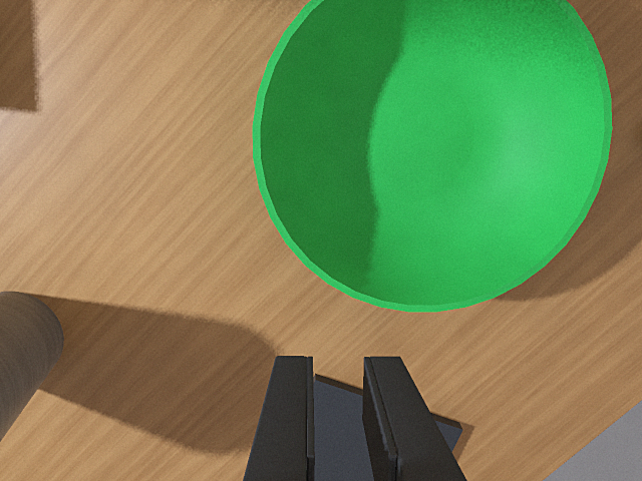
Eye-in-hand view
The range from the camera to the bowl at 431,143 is 243mm.
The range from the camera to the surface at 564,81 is 214mm.
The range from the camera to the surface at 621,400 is 280mm.
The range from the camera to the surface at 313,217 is 232mm.
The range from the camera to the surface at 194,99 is 240mm.
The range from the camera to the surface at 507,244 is 232mm.
